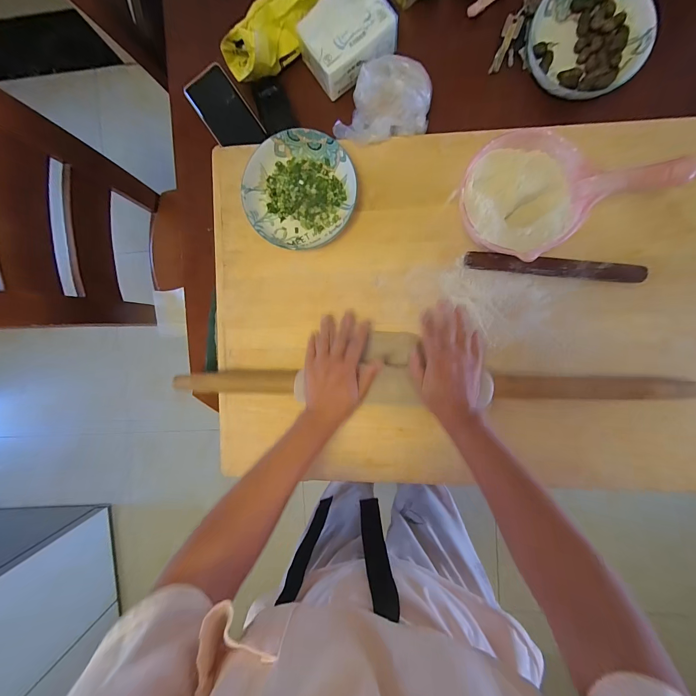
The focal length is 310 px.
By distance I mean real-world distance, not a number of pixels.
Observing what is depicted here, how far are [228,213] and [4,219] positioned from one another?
1.393ft

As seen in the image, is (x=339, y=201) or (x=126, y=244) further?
(x=126, y=244)

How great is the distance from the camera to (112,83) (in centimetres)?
133.4

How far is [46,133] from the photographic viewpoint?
0.629m

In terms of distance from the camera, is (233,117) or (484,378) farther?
(233,117)

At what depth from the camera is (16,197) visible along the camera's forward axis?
578mm

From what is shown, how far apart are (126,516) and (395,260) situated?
5.385 feet

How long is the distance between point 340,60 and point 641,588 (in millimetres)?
2136

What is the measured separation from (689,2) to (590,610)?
83.8 cm

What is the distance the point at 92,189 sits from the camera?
0.721 meters

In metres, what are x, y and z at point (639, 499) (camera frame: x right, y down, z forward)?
(1.283, 0.665, 1.359)

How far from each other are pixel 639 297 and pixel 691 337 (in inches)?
3.70

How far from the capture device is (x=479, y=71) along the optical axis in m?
0.509

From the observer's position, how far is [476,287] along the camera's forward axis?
0.484 m

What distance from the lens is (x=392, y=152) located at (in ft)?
1.567

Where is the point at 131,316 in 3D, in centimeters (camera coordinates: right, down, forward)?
(-55.2, -8.1, 78.8)

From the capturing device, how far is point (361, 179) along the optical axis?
48.8 cm

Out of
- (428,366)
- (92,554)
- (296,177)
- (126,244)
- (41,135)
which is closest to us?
(428,366)

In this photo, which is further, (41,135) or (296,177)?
(41,135)

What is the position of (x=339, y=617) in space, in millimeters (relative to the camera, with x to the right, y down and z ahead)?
(-7, 226, 259)

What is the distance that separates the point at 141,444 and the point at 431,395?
155.3 centimetres

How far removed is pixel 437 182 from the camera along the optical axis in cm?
47.7

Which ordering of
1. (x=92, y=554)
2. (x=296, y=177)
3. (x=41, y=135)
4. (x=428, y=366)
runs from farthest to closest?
(x=92, y=554) > (x=41, y=135) > (x=296, y=177) > (x=428, y=366)
